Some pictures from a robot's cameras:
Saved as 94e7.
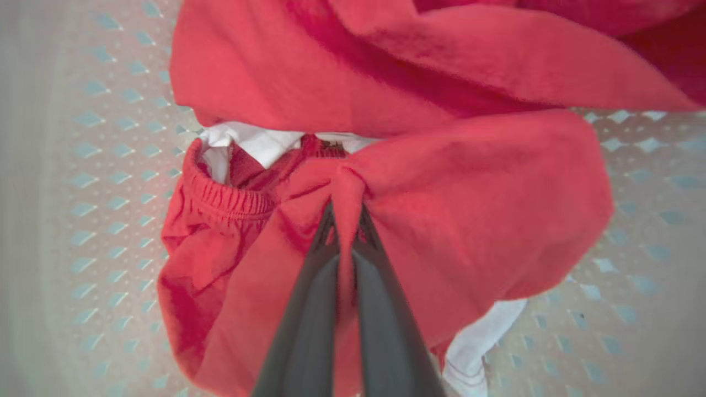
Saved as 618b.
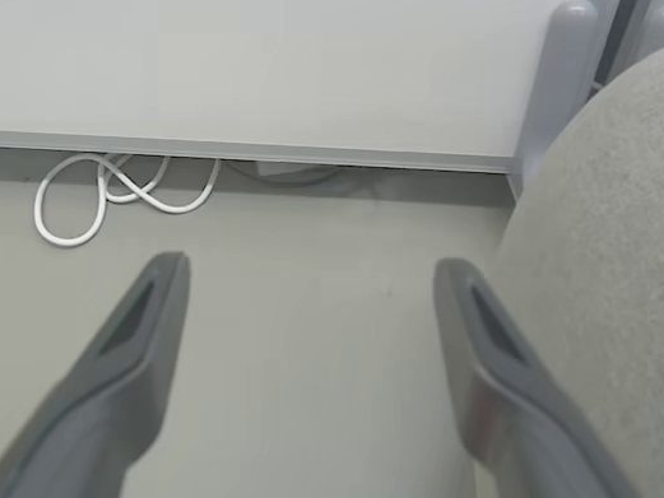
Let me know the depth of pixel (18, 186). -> Estimated at 71.5 cm.
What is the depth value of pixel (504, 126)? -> It's roughly 62.3 cm from the lens.
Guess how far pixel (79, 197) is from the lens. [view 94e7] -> About 11.3 cm.
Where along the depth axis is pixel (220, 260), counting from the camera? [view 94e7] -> About 14.7 cm.
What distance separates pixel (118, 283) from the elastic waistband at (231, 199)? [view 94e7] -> I'd say 7.4 cm.
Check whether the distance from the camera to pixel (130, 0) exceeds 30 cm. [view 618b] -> Yes
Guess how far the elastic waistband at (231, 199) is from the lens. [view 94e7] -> I'd estimate 14.0 cm.
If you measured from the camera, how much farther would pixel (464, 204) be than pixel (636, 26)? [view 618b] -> My estimate is 17.0 cm.
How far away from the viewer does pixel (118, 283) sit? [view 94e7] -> The camera is 13.6 cm from pixel (118, 283).
